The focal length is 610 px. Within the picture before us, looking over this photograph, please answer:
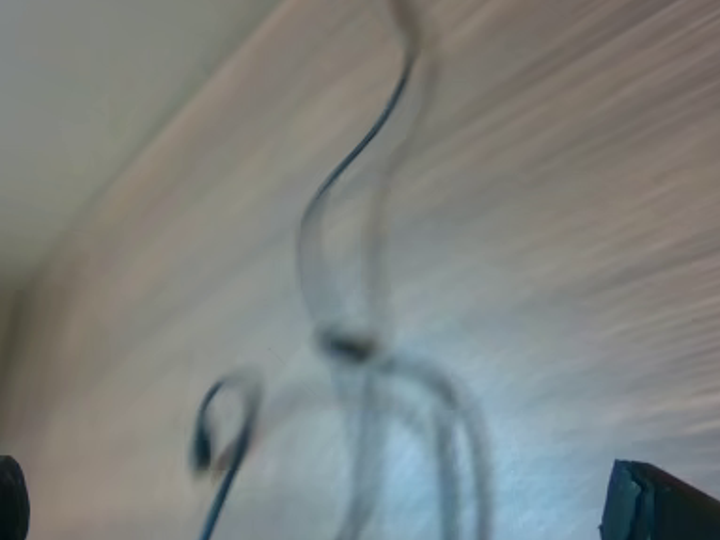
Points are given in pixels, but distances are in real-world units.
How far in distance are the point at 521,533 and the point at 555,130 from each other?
0.508ft

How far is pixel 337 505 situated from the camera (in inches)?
11.22

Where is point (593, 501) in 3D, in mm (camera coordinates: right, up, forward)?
(75, -74, 200)

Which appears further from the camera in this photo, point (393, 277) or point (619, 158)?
point (393, 277)

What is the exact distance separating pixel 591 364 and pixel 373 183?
16.1cm

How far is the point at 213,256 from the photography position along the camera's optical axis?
457 millimetres

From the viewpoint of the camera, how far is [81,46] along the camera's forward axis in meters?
0.55

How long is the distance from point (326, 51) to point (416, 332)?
0.23 metres

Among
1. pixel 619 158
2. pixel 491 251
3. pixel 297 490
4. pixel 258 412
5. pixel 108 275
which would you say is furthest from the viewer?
pixel 108 275

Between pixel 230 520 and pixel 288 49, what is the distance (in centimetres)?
33.3

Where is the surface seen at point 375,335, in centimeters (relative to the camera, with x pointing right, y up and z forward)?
(0.7, -3.2, 29.8)

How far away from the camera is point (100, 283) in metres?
0.65

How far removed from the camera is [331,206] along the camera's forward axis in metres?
0.36

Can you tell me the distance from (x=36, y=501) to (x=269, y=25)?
518 mm

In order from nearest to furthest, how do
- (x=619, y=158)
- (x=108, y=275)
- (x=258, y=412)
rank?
(x=619, y=158), (x=258, y=412), (x=108, y=275)

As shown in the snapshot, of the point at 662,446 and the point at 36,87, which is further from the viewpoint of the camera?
the point at 36,87

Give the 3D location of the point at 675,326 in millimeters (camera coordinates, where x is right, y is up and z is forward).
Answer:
(99, -18, 197)

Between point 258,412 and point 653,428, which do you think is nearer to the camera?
point 653,428

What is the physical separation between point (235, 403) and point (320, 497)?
103 mm

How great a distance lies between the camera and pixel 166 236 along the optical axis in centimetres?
54.1

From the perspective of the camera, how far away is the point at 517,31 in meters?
0.29

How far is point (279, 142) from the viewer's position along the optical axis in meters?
0.43

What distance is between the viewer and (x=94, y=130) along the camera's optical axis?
0.65m
